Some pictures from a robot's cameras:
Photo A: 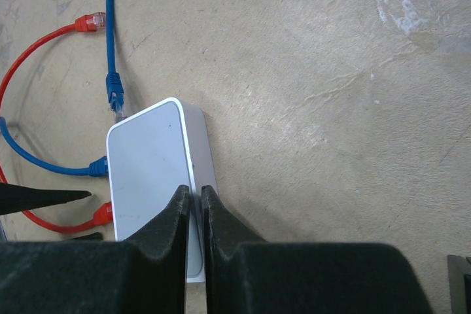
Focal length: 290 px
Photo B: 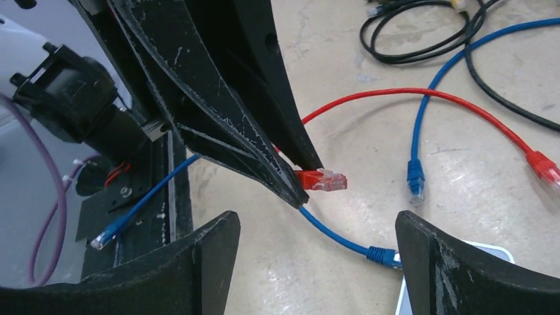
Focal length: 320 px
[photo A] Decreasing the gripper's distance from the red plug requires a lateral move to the left.
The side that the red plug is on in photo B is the right.
